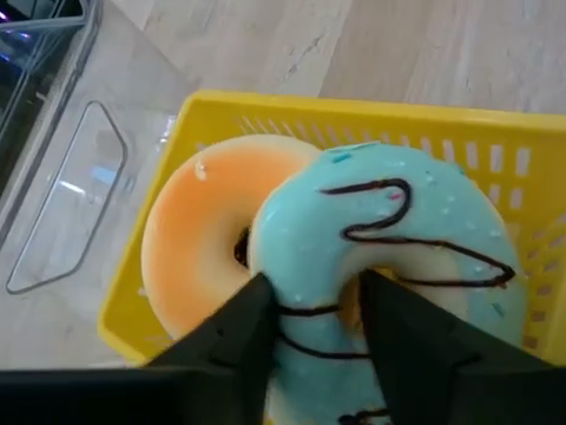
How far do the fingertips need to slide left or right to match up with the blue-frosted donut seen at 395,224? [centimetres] 1.7 centimetres to the right.
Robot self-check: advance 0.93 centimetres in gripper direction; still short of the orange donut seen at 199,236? Yes.
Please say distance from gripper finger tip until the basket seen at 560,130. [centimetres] 7.3 centimetres.
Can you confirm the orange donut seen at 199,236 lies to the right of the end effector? No.
